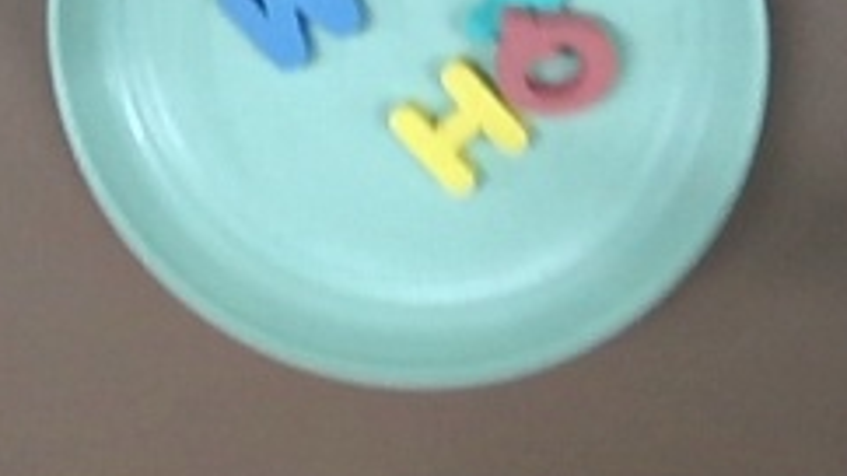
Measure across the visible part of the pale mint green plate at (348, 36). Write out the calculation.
Actual size ≈ 19.7 cm
Opposite edges: (50, 36), (764, 36)
Size in the image = 764 - 50 = 714 px
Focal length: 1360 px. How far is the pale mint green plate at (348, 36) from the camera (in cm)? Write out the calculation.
Distance from the camera = focal length * actual size / size in the image = 1360 * 19.7 / 714 = 37.5 cm
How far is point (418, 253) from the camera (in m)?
0.410
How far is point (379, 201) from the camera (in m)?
0.409
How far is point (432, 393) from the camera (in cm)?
43.2
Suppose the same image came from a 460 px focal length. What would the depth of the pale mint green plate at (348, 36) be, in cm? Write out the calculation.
Distance from the camera = focal length * actual size / size in the image = 460 * 19.7 / 714 = 12.7 cm
